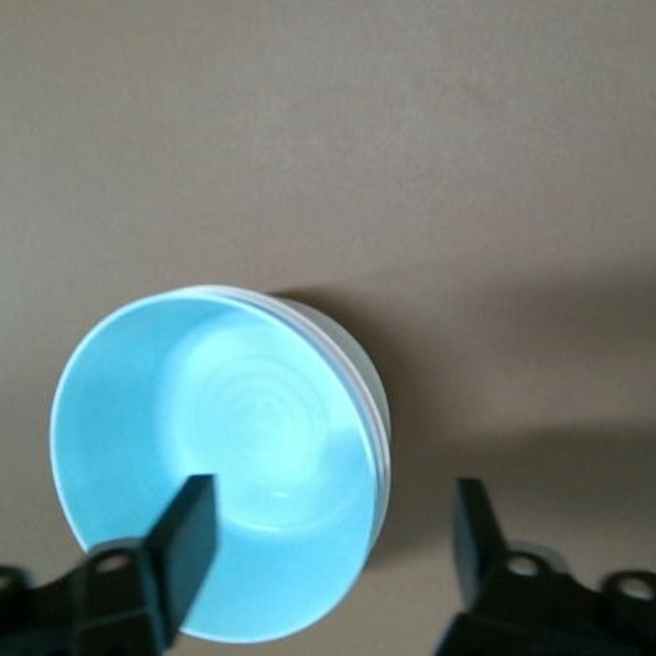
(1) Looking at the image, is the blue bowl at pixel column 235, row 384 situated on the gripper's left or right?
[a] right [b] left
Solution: [b]
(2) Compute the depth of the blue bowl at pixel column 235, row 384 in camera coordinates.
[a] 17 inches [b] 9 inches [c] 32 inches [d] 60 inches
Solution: [b]
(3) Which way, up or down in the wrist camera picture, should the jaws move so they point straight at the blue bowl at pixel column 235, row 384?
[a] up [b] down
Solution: [a]
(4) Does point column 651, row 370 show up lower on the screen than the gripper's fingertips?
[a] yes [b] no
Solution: [b]
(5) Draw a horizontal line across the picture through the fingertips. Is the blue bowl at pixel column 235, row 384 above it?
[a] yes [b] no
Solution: [a]
